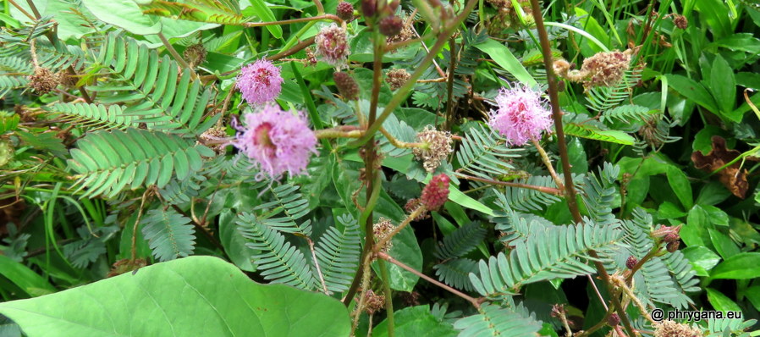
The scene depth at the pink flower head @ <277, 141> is 17.1 centimetres.
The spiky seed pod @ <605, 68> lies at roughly 23.0 centimetres from the camera.
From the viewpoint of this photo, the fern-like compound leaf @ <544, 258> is 21.5 centimetres away.
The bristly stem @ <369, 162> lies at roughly 19.5 centimetres from the camera.
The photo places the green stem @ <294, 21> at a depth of 25.7 centimetres.
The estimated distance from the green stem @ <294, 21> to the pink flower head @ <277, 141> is 9.7 centimetres.
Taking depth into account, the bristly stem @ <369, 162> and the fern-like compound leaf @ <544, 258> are 6.0 centimetres apart.
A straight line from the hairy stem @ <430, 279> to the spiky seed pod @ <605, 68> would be 8.4 centimetres long.
